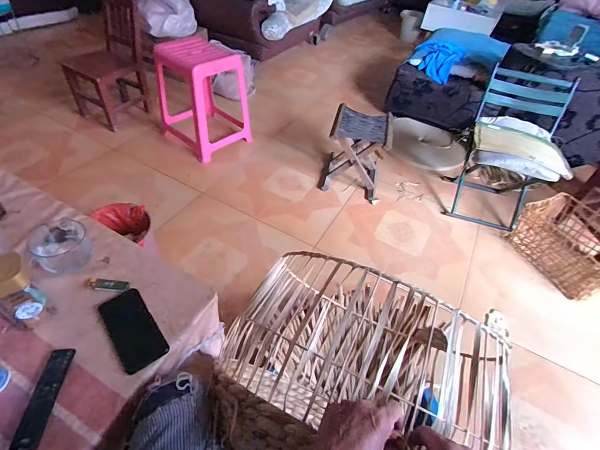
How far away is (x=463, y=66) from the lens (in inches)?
75.43

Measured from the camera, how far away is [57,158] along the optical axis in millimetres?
1687

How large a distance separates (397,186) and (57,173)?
5.475ft

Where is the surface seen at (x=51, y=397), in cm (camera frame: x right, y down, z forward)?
(-38.9, 27.0, 51.5)

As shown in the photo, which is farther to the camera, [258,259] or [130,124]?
[130,124]

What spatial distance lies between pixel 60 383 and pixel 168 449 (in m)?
0.221

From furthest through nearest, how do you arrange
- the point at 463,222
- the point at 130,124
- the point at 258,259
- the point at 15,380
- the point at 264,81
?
1. the point at 264,81
2. the point at 130,124
3. the point at 463,222
4. the point at 258,259
5. the point at 15,380

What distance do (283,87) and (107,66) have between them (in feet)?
3.255

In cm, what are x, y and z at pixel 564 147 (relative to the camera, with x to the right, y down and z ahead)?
(141.0, -41.5, 175.2)

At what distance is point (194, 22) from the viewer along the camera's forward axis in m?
2.107

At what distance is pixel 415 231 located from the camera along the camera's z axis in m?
1.524

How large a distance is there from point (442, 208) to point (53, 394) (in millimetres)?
1567

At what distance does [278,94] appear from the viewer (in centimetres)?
208.5

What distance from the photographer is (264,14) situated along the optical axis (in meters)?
2.049

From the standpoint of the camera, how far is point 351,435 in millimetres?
372

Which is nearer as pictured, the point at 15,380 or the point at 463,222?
the point at 15,380

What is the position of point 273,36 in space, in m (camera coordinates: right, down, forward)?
(-0.170, -1.230, 2.145)

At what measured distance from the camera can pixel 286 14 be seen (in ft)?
7.191

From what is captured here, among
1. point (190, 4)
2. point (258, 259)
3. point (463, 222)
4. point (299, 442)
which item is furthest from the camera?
point (190, 4)

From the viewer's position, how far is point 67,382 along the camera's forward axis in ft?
1.830

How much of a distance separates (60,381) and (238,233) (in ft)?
3.008

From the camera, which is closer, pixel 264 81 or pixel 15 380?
pixel 15 380

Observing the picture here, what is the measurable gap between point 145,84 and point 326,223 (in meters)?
1.318
